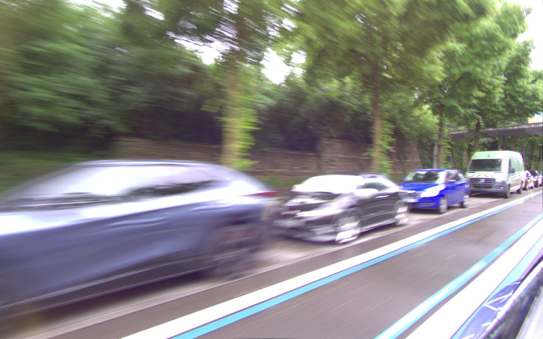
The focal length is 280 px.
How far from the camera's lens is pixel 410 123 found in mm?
25436

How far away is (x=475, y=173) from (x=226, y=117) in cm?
1474

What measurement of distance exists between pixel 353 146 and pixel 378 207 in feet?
51.0

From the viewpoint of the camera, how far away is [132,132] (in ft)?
39.7

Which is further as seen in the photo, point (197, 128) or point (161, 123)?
point (197, 128)

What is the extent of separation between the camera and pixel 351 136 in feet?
71.5

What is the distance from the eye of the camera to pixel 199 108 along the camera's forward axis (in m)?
13.2

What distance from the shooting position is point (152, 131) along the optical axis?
12809mm

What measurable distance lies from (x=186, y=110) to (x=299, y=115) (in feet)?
30.8

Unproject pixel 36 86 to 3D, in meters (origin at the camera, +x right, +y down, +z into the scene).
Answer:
(-7.25, -2.40, 8.80)

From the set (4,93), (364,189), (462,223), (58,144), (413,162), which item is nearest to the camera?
(364,189)

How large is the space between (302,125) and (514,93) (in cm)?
1553

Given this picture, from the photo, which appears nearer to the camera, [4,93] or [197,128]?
[4,93]

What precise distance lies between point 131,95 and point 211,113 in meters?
3.71

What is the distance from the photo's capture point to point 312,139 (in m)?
18.3

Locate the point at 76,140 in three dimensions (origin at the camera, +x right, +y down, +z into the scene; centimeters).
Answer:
(-737, -95, 1080)

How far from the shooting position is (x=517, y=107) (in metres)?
19.8

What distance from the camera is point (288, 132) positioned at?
767 inches

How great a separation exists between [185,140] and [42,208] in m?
10.5

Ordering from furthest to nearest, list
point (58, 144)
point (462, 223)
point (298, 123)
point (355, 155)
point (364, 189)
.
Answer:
point (355, 155) > point (298, 123) > point (58, 144) > point (462, 223) > point (364, 189)

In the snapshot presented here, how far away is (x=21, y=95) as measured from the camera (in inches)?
336

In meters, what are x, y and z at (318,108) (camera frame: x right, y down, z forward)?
(2.80, -3.12, 15.65)

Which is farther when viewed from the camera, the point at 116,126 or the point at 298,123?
the point at 298,123
